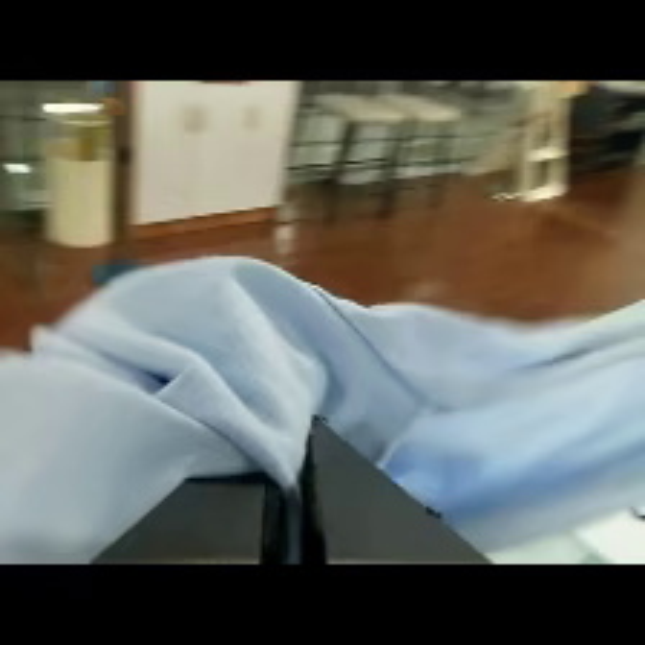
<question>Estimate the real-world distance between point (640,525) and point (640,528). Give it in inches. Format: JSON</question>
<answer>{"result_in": 0.3}</answer>
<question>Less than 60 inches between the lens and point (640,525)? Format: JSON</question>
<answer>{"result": true}</answer>
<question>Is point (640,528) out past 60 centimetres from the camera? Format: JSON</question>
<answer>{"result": true}</answer>
